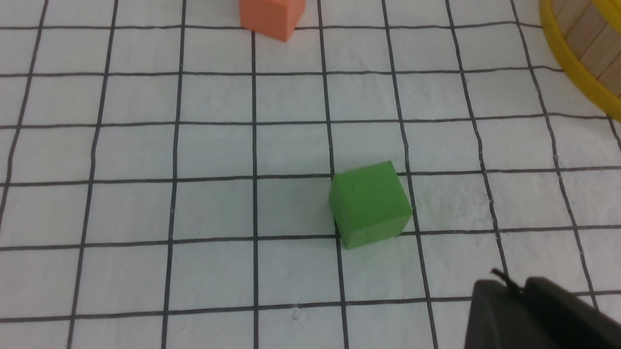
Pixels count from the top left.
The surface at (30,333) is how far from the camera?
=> ~10.9 in
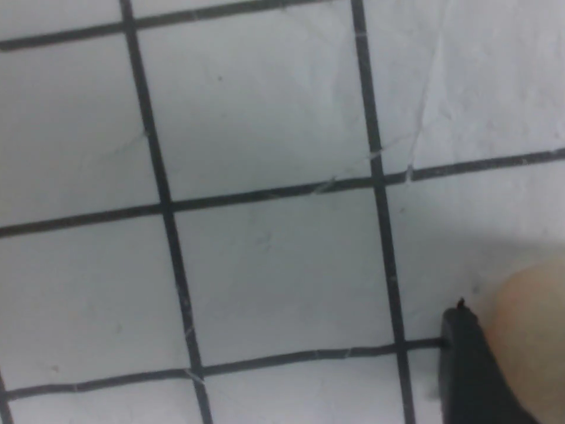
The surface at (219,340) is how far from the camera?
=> ~5.3 in
